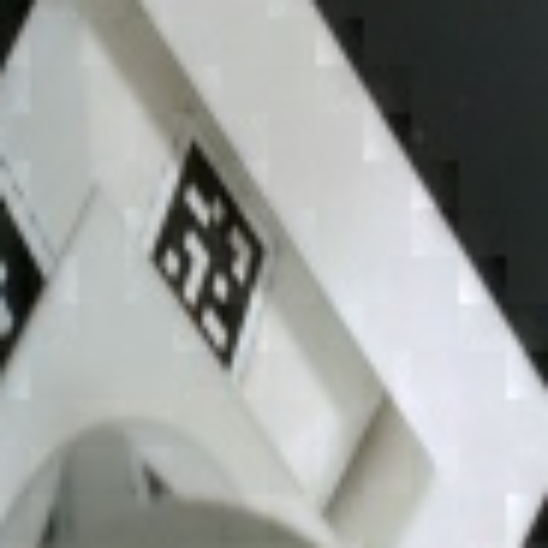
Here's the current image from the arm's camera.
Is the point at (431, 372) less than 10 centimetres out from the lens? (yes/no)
no

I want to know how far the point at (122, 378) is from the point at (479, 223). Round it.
10 centimetres

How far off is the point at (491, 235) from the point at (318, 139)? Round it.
6 centimetres

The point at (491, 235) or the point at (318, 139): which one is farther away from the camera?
the point at (491, 235)

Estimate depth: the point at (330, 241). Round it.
18 centimetres

